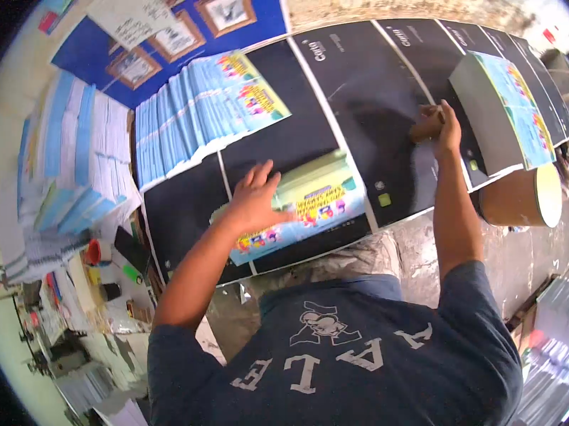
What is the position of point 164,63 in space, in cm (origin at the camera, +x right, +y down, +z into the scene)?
(-35.7, -42.6, 45.0)

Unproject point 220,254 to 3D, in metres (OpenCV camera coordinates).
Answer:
(-0.101, 0.065, 0.334)

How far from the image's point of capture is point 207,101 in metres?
0.467

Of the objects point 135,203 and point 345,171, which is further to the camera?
point 135,203

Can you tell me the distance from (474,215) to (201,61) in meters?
0.755

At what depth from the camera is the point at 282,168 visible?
45.9 cm

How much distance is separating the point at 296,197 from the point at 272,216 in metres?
0.070

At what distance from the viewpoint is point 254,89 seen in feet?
1.588

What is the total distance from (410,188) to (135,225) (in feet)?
2.338

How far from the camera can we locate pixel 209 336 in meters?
1.306

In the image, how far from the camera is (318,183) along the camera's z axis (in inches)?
16.32

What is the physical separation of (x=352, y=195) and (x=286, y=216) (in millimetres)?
140

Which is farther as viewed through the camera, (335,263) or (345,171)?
(335,263)

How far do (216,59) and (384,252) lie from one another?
2.258 feet

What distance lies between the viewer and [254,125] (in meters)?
0.468

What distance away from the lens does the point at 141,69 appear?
42.6 centimetres

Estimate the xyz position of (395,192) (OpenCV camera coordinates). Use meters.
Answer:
(0.242, -0.046, 0.434)

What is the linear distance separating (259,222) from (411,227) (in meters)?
1.086

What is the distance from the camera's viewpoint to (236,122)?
46.3 centimetres

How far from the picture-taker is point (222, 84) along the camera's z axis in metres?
0.477
